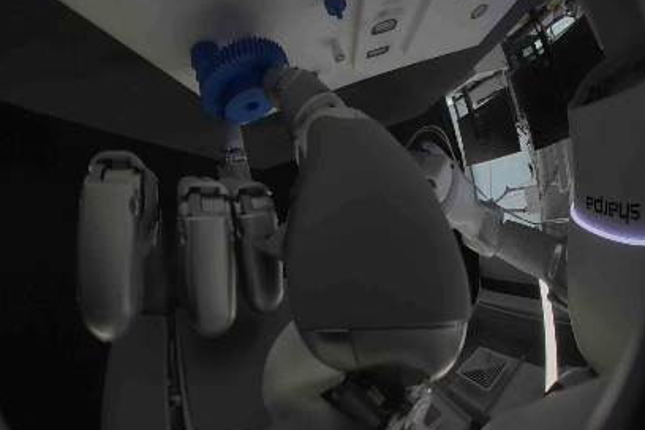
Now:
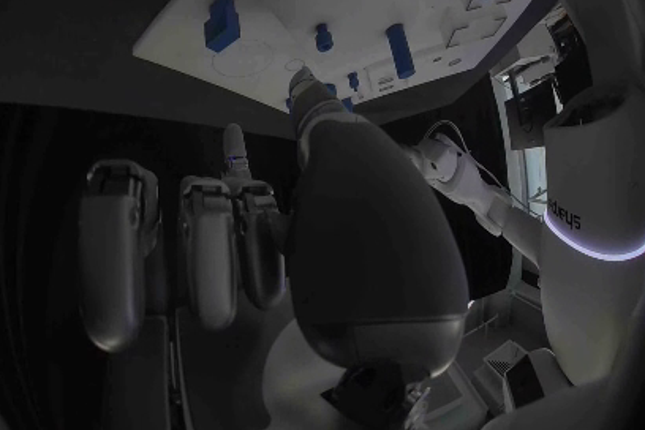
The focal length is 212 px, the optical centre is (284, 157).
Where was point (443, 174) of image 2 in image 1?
[441, 192]
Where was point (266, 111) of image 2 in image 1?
[162, 90]
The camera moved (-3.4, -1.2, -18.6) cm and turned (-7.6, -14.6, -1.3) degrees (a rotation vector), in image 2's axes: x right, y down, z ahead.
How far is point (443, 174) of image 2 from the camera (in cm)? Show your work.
Same point in image 1: (441, 192)
Lens distortion: too large to triangulate
Depth ≈ 41.2 cm
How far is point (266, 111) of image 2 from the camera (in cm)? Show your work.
Same point in image 1: (162, 90)
Lens distortion: too large to triangulate
Depth ≈ 38.2 cm
